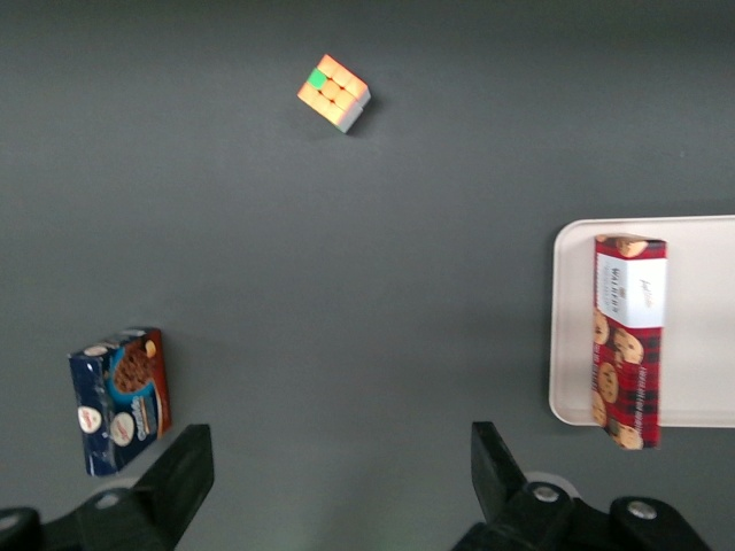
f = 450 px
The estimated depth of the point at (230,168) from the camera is 58.1 cm.
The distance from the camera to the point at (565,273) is 55.3 cm.
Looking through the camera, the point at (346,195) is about 57.0 cm away.
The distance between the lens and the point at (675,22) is 49.4 cm.
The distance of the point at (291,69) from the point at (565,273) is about 42.5 cm.
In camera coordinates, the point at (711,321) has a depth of 54.5 cm.
